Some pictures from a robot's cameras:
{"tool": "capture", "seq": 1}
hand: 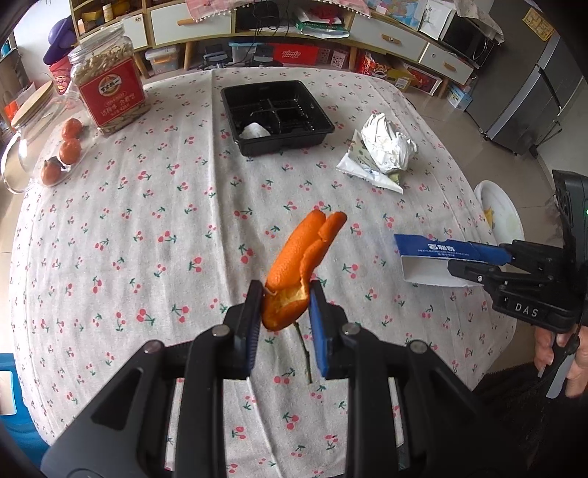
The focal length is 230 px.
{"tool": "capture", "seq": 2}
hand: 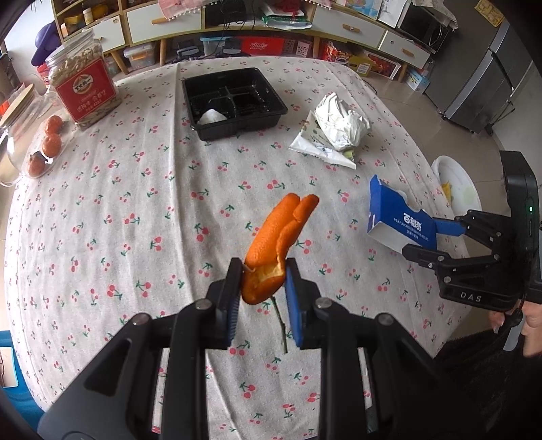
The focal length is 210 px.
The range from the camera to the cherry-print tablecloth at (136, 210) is 18.5 centimetres.
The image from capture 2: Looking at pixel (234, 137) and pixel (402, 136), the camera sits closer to pixel (234, 137).
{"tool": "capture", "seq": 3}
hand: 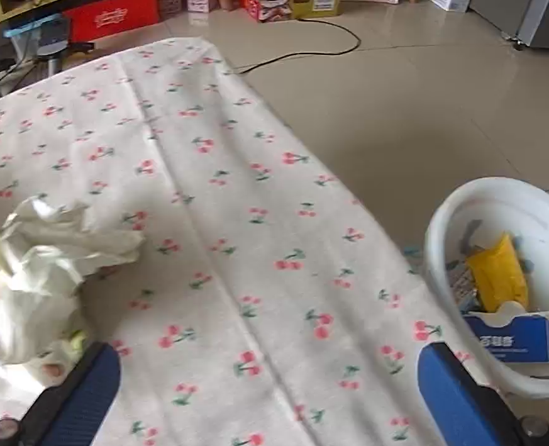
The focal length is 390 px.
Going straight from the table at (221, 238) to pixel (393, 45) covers 104.2 centimetres.
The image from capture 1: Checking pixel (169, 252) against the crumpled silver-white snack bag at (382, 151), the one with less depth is pixel (169, 252).
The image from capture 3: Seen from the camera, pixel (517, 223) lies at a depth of 32.4 centimetres.
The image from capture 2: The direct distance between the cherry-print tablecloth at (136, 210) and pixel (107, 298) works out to 9.5 centimetres.
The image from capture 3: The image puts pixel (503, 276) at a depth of 31.5 centimetres.
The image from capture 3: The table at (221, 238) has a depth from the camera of 23.1 centimetres.
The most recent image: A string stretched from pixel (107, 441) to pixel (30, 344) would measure 6.4 centimetres.
